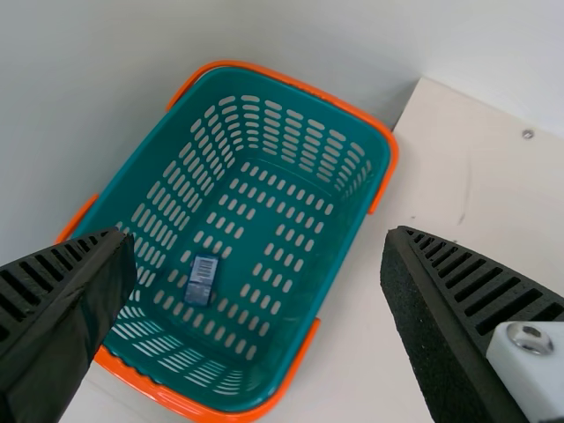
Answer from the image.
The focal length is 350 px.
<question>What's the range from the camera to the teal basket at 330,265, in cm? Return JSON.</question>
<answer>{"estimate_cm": 35.0}</answer>
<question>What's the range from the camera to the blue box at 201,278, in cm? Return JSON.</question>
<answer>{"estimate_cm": 51.1}</answer>
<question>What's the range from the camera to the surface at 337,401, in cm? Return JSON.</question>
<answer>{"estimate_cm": 35.6}</answer>
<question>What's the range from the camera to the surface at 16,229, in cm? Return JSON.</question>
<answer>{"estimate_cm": 50.6}</answer>
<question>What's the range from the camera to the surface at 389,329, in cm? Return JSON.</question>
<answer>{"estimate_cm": 38.4}</answer>
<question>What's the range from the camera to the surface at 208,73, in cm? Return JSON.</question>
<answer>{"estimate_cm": 43.3}</answer>
